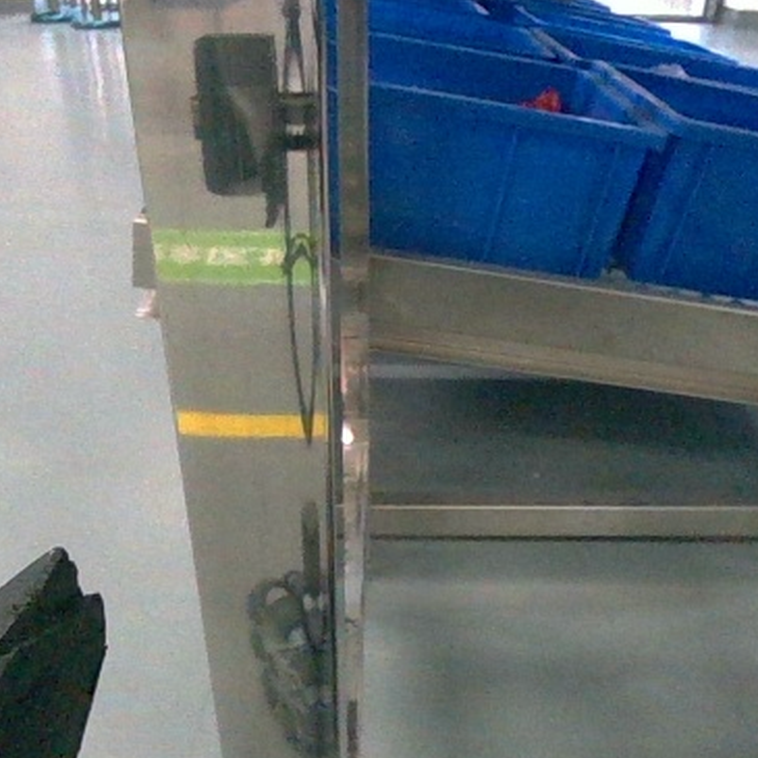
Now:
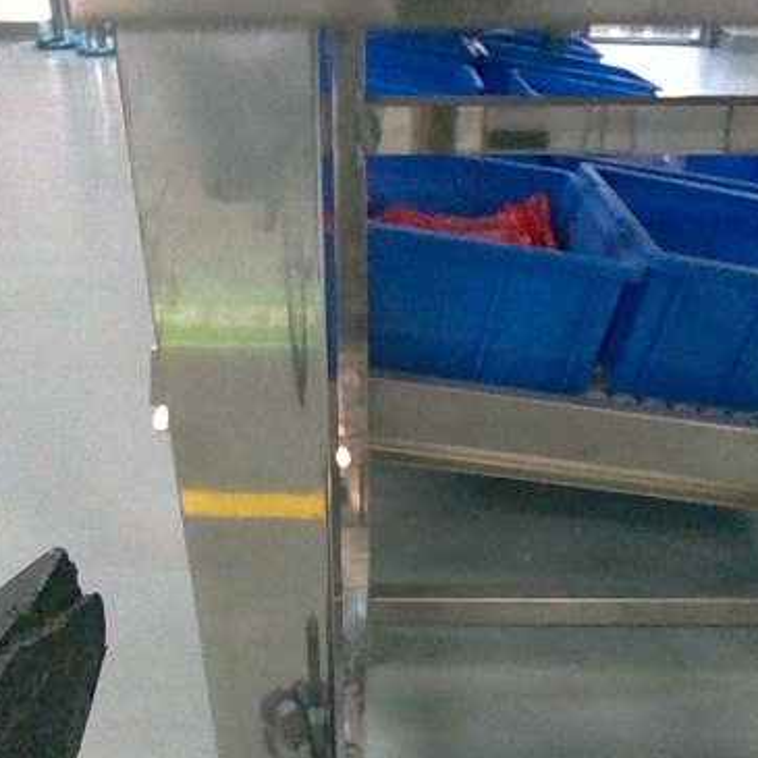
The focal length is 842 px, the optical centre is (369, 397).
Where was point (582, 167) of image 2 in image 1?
[595, 64]
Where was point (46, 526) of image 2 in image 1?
[29, 447]
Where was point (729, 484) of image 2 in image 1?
[757, 380]
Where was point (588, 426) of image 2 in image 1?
[606, 312]
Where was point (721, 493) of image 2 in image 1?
[748, 390]
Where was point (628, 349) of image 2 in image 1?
[648, 233]
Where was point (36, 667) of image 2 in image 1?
on the gripper
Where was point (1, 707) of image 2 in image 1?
on the gripper
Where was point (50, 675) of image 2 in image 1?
on the gripper
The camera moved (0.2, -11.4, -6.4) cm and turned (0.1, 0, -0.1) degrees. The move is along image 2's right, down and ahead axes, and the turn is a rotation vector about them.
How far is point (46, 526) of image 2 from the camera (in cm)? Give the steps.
In image 1: (29, 447)
Lens distortion: small
Without the rotation = (29, 447) rotated by (-0.1, 0, 0.1) degrees = (29, 448)
Disparity in y = 448 − 526 = -78 px
Pixels from centre = 448 − 397 = 51 px
Depth = (focal length × move down − pixels from centre × move ahead) ÷ disparity = (842 × (-11.4) − 51 × (-6.4)) ÷ (-78) = (-9598.8 − (-326.4)) ÷ (-78) = -9272.4 ÷ (-78) = 118.9 cm
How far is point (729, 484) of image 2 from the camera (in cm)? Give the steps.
In image 1: (757, 380)
Lens distortion: small
Without the rotation = (757, 380) rotated by (-0.1, 0, 0.1) degrees = (757, 382)
Disparity in y = 382 − 484 = -102 px
Pixels from centre = 382 − 397 = -15 px
Depth = (focal length × move down − pixels from centre × move ahead) ÷ disparity = (842 × (-11.4) − (-15) × (-6.4)) ÷ (-102) = (-9598.8 − 96) ÷ (-102) = -9694.8 ÷ (-102) = 95.0 cm
